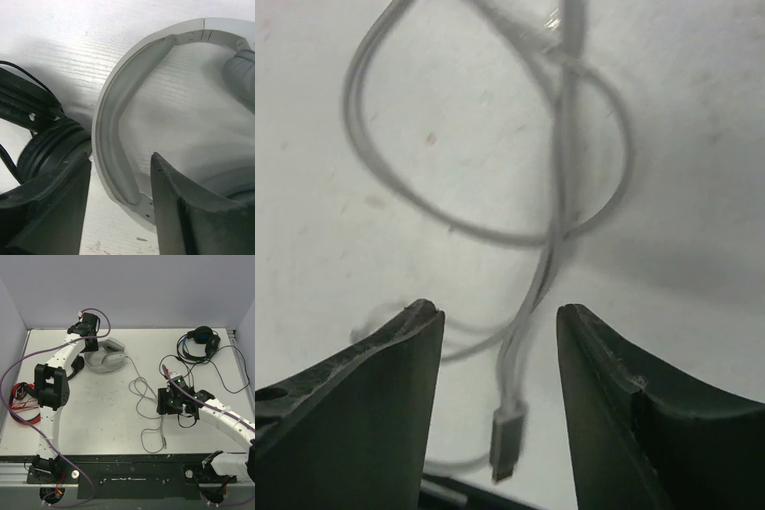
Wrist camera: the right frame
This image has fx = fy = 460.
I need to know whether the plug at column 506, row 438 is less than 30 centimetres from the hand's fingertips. yes
